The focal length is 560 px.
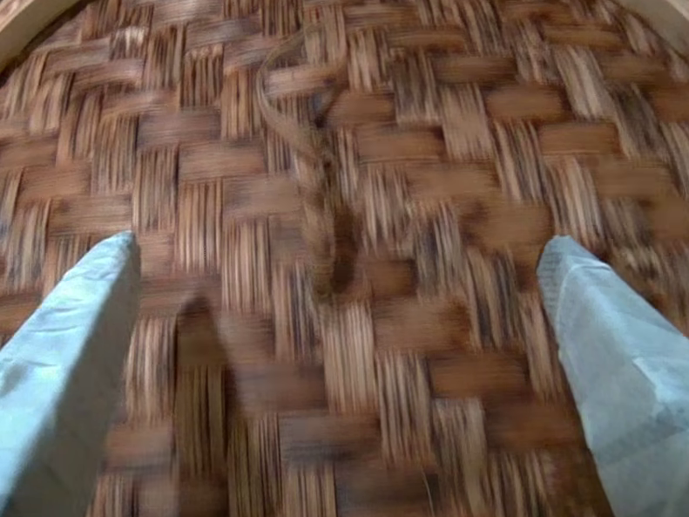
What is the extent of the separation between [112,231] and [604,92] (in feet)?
0.506

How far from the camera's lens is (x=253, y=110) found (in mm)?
176

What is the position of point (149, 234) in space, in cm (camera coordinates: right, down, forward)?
(-5.8, -0.7, 16.5)

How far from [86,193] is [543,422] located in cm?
14.5

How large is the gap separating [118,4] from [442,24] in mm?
111

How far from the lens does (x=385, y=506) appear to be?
141mm

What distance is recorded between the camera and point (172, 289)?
0.524 ft

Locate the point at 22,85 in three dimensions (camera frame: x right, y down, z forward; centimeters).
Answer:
(-10.9, -5.9, 18.2)

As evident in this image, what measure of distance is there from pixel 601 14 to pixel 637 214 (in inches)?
2.75

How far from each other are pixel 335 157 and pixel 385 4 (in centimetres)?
5.8

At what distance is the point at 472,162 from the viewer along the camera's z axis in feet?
0.554

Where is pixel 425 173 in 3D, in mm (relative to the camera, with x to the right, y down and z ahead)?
(23, -25, 168)

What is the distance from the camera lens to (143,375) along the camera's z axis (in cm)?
15.3

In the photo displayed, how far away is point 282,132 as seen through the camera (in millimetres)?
172

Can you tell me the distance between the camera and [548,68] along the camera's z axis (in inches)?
7.08

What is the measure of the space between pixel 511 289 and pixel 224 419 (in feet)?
0.279

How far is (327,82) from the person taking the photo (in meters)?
0.178

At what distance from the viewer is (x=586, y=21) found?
18.7 cm
